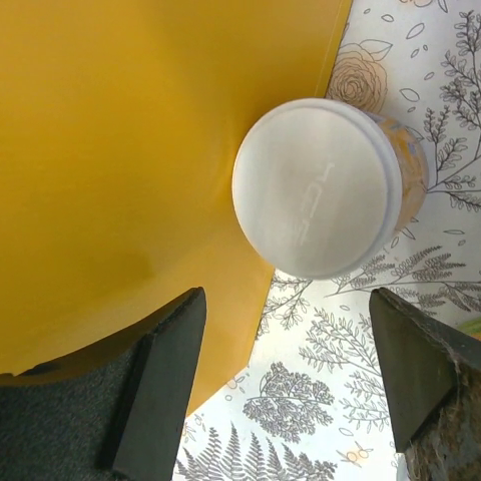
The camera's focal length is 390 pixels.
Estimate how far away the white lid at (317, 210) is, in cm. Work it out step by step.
Actual span ≈ 6.3 cm
Edges: (317, 99), (317, 278)
Span in pixels = 278 - 99 = 179 px
Depth = focal length · actual span / span in pixels = 390 · 6.3 / 179 = 13.7 cm
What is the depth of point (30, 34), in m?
0.077
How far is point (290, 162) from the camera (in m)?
0.142
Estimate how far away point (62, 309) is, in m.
0.111
